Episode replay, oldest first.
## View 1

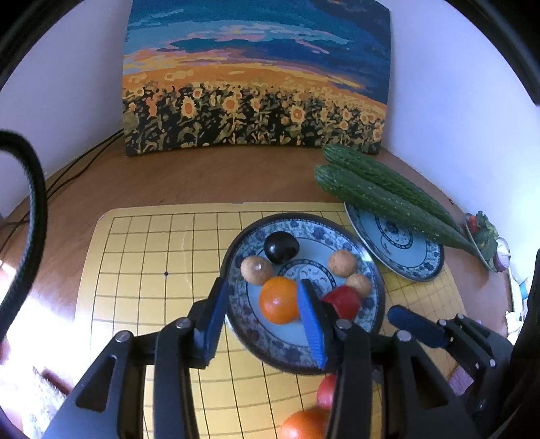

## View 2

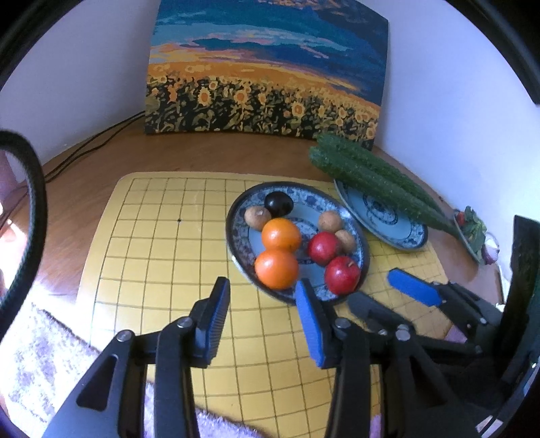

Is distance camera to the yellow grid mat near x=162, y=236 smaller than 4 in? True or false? False.
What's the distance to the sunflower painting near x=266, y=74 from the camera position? About 11 in.
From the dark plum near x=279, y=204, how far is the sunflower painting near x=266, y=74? About 10 in, straight-line.
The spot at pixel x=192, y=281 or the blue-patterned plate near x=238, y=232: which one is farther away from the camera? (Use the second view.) The blue-patterned plate near x=238, y=232 lies farther out.
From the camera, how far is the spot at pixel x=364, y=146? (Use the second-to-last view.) About 15 in from the camera.
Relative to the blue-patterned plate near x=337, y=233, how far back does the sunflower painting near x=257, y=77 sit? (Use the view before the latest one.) Looks like 2 in.
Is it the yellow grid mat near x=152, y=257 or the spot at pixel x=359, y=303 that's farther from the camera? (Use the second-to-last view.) The yellow grid mat near x=152, y=257 is deeper.
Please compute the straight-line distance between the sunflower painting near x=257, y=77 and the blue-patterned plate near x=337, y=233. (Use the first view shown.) I'd say 10 in.
